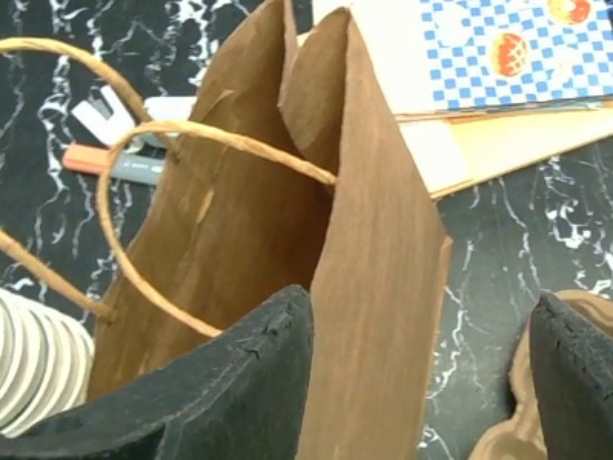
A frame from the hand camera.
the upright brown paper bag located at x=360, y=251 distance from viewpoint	11.6 in.
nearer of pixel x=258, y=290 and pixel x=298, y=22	Pixel x=258, y=290.
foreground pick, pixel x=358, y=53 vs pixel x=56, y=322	Pixel x=358, y=53.
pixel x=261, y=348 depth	4.4 in.
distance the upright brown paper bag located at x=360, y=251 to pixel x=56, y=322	9.4 in.
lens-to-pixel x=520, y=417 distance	18.5 in.
